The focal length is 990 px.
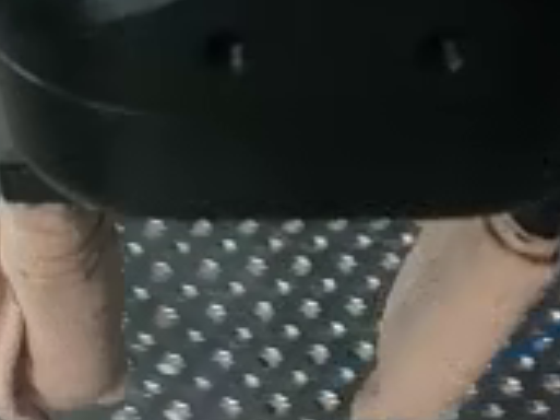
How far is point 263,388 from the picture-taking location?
0.383 m

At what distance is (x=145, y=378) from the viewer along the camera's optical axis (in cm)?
37.2

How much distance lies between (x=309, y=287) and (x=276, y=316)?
0.021 m

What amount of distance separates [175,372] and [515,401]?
142mm

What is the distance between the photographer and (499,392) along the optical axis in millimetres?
412

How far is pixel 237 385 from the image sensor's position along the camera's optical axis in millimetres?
381

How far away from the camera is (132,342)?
378 mm

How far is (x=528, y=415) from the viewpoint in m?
0.410

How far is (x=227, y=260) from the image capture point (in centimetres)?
40.7

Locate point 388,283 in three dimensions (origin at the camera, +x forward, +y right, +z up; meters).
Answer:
(0.424, 0.046, -0.031)

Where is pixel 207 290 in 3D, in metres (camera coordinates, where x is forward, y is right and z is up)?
(0.398, -0.029, -0.032)

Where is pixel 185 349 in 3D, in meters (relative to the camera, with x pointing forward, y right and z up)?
(0.383, -0.037, -0.054)

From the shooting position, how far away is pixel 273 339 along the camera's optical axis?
395 millimetres

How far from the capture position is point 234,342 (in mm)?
390
